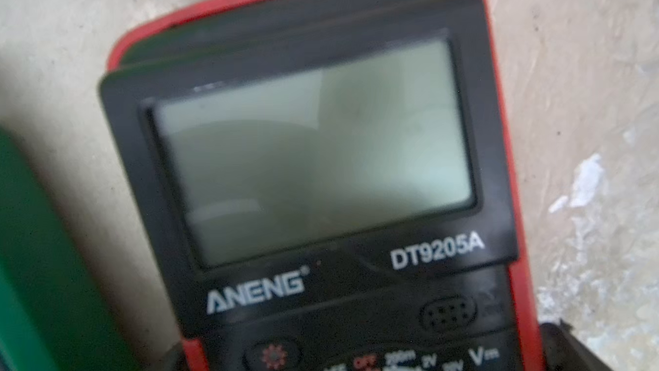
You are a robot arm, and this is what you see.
Answer false or true: the green multimeter at (21, 354) is to the left of the red multimeter at (319, 264).

True

If the red multimeter at (319, 264) rolls and bumps the green multimeter at (21, 354), does the green multimeter at (21, 354) get pushed left or right as the camera sees it?

Left

